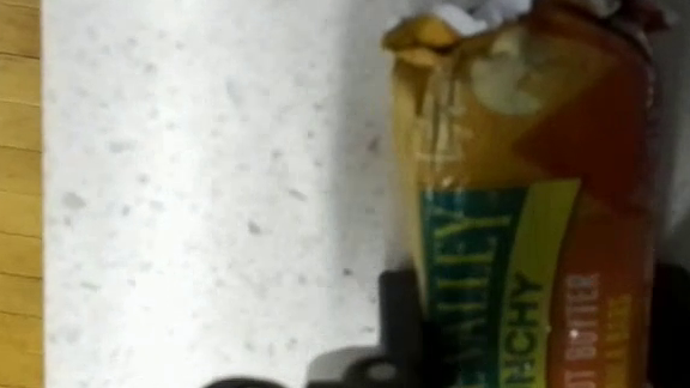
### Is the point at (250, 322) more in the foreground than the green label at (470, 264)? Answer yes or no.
no

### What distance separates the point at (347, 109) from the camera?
15.7 cm

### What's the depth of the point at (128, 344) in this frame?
17.8 cm

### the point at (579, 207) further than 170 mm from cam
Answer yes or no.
no

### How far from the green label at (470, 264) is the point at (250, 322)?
5.5 cm

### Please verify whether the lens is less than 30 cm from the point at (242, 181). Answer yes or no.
yes

